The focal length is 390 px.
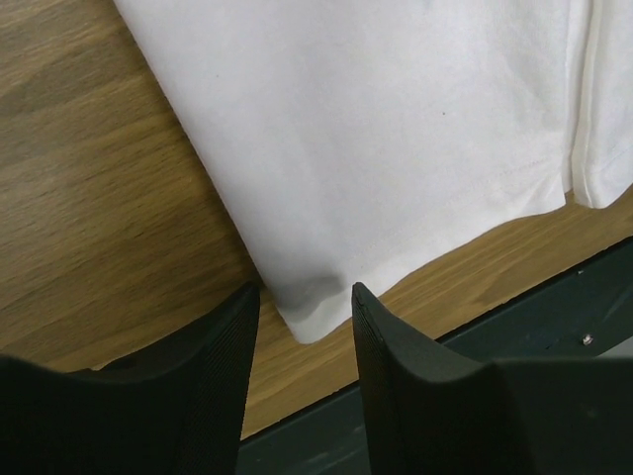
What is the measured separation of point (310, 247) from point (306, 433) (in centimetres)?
13.5

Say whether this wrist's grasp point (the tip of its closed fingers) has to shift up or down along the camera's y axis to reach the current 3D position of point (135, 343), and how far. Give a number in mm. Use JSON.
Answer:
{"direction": "down", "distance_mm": 19}

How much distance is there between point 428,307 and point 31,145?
176mm

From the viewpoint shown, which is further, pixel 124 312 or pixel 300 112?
pixel 124 312

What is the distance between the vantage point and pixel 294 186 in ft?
0.421

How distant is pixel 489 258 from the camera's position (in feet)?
0.650

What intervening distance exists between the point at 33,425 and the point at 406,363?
57 mm

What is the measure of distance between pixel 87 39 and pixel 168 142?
0.099ft

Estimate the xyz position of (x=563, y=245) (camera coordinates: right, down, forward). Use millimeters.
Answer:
(139, 2, 218)

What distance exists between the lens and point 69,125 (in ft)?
0.326

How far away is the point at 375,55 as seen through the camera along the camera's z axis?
4.37 inches

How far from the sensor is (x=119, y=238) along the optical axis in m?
0.121

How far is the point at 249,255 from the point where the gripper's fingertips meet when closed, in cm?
2.4

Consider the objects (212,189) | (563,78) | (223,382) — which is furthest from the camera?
(563,78)

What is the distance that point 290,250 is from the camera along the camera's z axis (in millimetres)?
141

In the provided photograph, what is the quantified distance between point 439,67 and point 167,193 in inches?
3.68

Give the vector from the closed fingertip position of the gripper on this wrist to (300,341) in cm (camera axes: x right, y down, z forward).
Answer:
(-0.2, 2.4, 1.6)

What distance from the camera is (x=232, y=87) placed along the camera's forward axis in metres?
0.099

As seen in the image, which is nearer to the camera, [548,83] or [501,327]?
[548,83]

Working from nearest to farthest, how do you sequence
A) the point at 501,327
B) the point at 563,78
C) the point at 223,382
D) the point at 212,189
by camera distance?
the point at 223,382, the point at 212,189, the point at 563,78, the point at 501,327

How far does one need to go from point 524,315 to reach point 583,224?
6.5cm

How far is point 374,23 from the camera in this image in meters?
0.106

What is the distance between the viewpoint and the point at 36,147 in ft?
0.326

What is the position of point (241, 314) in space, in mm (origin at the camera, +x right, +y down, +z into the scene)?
(-23, 21, 113)

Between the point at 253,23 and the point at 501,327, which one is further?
the point at 501,327

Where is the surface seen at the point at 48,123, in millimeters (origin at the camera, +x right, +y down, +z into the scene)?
(-69, -30, 98)

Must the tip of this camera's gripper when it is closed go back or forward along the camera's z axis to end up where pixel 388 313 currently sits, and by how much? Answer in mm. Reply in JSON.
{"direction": "back", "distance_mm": 39}
